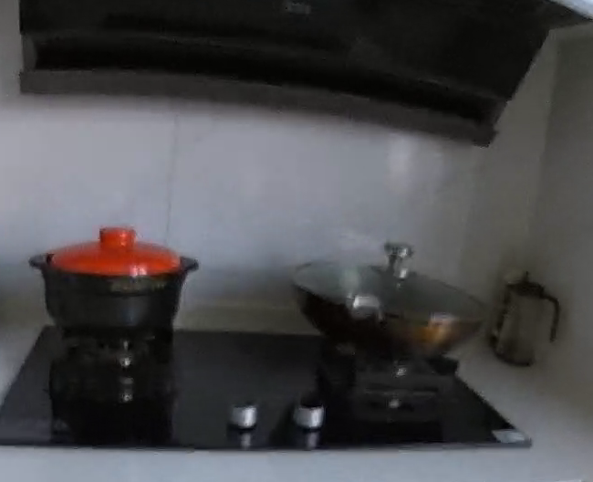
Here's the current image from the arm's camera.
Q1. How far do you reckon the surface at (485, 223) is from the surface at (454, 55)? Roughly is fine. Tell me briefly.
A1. Close to 40 centimetres.

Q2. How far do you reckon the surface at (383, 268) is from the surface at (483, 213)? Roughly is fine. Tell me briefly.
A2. Close to 41 centimetres.

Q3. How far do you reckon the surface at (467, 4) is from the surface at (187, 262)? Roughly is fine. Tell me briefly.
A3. Close to 63 centimetres.

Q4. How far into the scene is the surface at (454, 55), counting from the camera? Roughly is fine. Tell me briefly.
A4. 95 centimetres from the camera.

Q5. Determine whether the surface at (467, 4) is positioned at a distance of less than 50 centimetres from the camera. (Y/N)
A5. N

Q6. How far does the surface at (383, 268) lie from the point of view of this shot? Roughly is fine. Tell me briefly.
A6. About 90 centimetres from the camera.

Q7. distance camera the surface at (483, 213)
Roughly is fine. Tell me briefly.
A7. Estimated at 119 centimetres.

